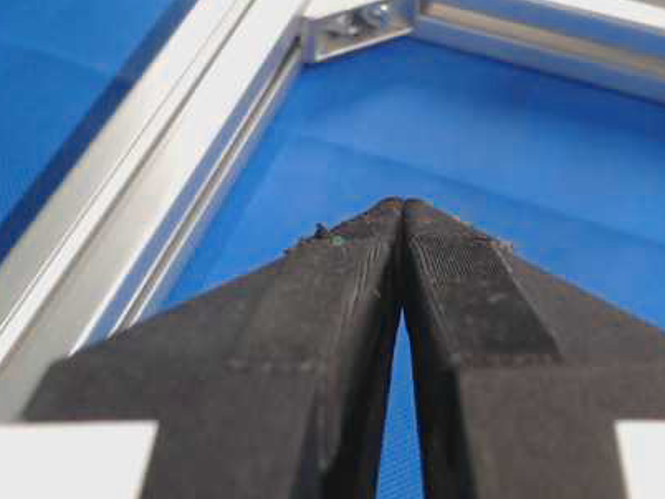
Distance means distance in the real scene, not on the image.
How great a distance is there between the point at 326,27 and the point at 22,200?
0.337ft

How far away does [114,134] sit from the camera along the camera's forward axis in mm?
274

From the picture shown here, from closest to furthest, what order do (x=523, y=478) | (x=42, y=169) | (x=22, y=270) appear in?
1. (x=523, y=478)
2. (x=22, y=270)
3. (x=42, y=169)

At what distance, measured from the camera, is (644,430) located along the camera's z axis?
0.070m

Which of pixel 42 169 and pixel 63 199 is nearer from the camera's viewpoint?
pixel 63 199

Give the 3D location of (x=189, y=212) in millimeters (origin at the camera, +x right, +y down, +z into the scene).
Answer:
(-37, -10, 277)

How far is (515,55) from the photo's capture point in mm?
331

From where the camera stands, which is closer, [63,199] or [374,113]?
[63,199]

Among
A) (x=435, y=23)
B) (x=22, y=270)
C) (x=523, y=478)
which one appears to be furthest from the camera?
(x=435, y=23)

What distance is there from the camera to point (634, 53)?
1.059 feet

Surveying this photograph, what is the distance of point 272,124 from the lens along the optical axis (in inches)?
12.37

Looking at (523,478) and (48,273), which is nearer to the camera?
(523,478)

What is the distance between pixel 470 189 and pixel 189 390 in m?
0.232

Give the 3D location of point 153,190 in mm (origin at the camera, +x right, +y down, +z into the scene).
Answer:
(-44, -14, 261)

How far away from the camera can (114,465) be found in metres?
0.069

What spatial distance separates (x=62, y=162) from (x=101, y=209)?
5.0 centimetres

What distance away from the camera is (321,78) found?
0.328 meters

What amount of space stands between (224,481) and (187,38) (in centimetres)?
24.8

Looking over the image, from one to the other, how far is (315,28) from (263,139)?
38 millimetres

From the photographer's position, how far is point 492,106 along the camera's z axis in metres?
0.322

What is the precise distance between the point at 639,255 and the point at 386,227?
0.537 feet

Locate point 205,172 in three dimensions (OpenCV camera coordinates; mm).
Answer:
(-33, -20, 276)

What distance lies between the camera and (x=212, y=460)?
0.069 m
